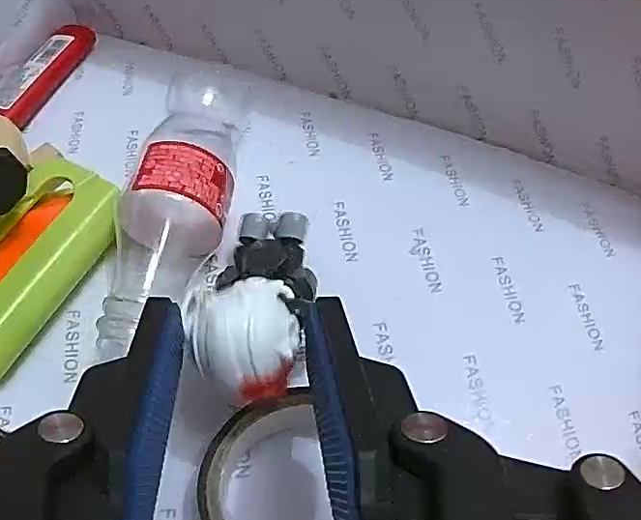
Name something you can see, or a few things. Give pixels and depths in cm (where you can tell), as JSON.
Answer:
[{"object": "green case", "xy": [15, 278], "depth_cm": 14.9}, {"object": "clear bottle", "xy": [175, 211]}, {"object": "tape roll", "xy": [296, 491], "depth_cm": 13.9}]

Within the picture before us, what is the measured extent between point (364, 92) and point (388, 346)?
0.333 feet

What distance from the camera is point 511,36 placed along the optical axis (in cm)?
17.2

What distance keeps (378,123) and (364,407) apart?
14.3 centimetres

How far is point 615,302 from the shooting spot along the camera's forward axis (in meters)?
0.172

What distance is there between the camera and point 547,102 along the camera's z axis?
18.6 centimetres

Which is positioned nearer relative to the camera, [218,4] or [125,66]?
[218,4]

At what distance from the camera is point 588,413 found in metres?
0.152

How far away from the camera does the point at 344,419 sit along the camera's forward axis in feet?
0.291

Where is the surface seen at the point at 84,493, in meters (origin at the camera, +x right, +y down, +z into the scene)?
(-0.031, 0.033, 0.072)

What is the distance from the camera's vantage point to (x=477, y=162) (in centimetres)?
20.3

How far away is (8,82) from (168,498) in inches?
6.73

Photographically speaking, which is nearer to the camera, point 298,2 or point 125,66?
point 298,2

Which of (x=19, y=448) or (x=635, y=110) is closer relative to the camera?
(x=19, y=448)

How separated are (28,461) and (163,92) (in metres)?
0.179

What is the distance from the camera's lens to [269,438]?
0.146 meters

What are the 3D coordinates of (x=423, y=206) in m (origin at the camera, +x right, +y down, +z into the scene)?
(0.034, -0.017, 0.192)

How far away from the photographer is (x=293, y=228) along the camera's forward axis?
161 millimetres
